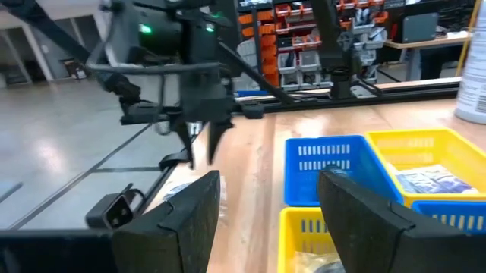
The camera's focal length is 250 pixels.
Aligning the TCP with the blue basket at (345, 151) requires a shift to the right.
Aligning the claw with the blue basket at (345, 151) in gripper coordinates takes 0.141 m right and 0.093 m down.
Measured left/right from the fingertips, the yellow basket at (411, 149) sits 0.232 m right.
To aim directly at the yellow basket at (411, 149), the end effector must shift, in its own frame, down.
